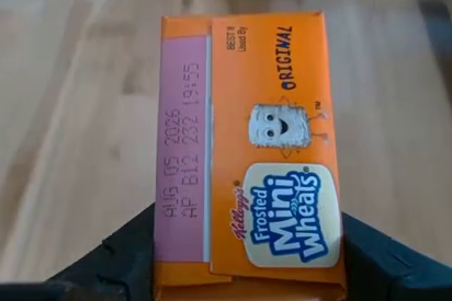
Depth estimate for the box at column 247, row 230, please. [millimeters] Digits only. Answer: 77
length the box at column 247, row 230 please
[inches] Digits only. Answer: 2.7
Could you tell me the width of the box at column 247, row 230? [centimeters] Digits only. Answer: 4.1
